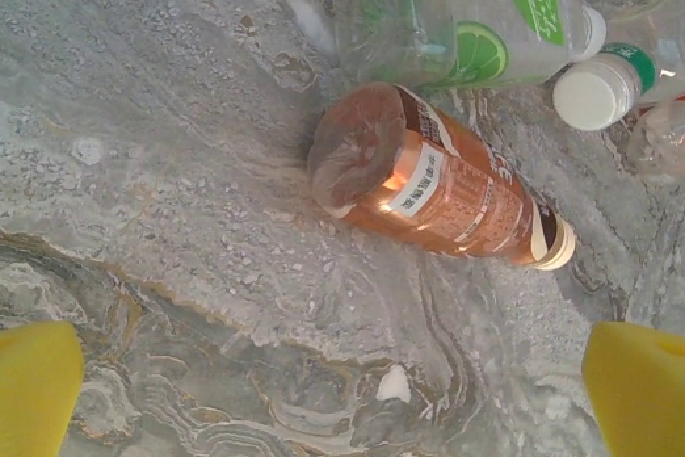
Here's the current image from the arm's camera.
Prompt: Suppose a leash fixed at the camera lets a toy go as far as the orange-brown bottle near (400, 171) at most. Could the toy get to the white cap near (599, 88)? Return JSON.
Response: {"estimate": "no"}

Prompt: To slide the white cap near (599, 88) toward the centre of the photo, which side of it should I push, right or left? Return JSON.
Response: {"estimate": "right"}

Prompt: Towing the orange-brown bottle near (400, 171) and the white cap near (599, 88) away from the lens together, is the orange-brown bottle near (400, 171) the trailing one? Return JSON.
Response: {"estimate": "yes"}

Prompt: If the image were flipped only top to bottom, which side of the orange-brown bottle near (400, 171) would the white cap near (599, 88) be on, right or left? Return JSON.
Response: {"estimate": "right"}

